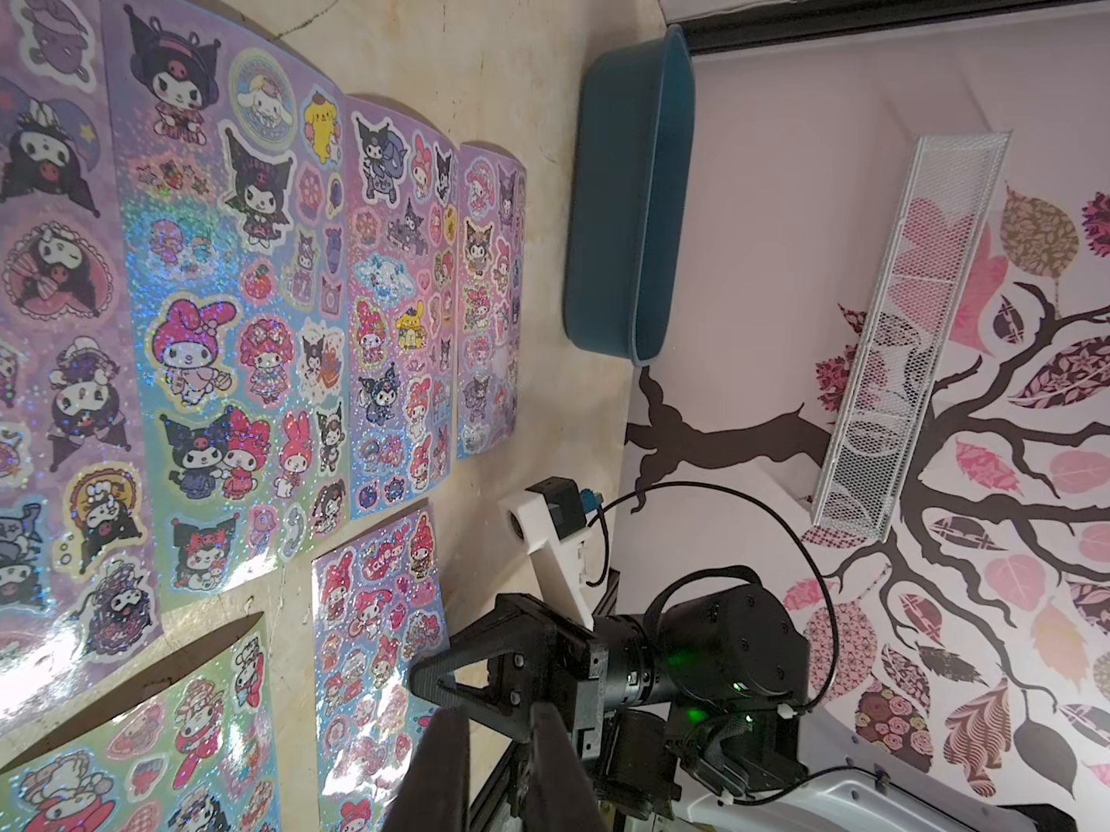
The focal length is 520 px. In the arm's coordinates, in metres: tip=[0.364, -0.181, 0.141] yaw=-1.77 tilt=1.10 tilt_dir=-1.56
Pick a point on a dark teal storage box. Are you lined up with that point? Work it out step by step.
Dark teal storage box: at (635, 127)
Where the gripper would land if lowered vertically: (114, 575)
Error right in the picture ≈ 0.360 m
Error up in the picture ≈ 0.178 m
Picture right, in the arm's axes = (cos(yaw), sin(yaw)) = (cos(-1.77), sin(-1.77)) = (-0.198, -0.980)
Picture up, in the arm's axes = (-sin(yaw), cos(yaw)) = (0.980, -0.198)
Move = error right × picture right + error up × picture up = 0.360 × (-0.198, -0.980) + 0.178 × (0.980, -0.198) = (0.103, -0.388) m
Target = tip + move = (0.364, -0.181) + (0.103, -0.388) = (0.467, -0.569) m
Length of the move = √(0.103² + (-0.388)²) = 0.401 m
Lined up (within 0.02 m)? 0.401 ≥ 0.02, so no
